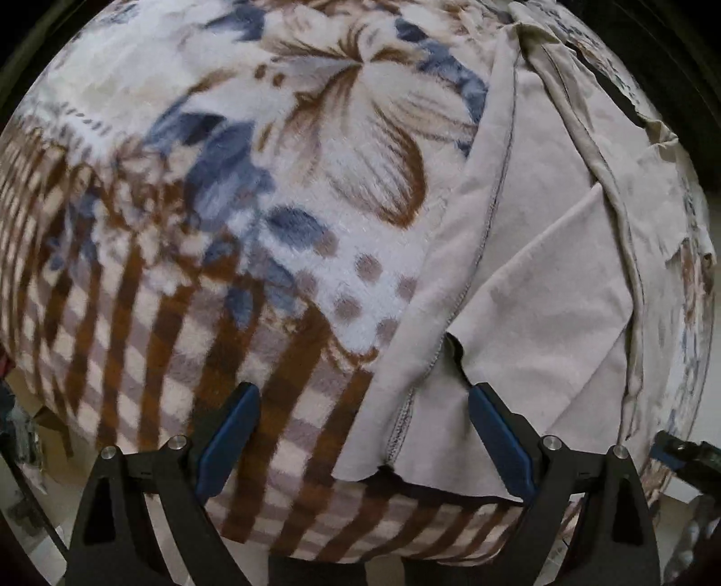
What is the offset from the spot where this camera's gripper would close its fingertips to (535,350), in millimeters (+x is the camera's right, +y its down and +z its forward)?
(102, -8, 7)

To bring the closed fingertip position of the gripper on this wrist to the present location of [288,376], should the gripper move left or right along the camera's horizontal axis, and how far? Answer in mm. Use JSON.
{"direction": "left", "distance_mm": 33}

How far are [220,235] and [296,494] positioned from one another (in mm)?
134

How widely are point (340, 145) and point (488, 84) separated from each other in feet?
0.47

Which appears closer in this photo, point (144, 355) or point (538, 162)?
point (144, 355)

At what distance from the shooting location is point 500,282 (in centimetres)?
13.3

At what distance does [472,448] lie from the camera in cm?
12.3

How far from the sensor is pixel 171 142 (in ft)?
0.36

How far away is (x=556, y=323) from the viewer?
0.462 ft

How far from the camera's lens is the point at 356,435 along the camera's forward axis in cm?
12.0

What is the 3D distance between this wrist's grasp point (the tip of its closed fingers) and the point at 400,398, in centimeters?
2.2

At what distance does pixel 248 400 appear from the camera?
0.328 feet

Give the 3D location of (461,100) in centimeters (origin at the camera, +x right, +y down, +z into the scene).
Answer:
(6.9, -14.2, 14.4)

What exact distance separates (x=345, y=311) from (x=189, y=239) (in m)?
0.09

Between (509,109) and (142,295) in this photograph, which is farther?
(509,109)

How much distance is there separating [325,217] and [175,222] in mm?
78

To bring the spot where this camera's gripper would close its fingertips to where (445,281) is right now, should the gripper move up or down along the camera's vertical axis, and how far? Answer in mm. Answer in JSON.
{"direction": "up", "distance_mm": 46}

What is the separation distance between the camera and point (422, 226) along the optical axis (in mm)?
134

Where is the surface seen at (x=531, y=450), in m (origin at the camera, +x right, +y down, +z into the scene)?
(0.053, 0.045, 0.065)

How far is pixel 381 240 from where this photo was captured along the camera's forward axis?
0.13 meters

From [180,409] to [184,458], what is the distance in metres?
0.06

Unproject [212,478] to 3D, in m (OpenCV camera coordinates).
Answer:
(-0.044, 0.051, 0.060)

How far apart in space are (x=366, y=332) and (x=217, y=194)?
0.331ft

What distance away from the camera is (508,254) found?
0.14m
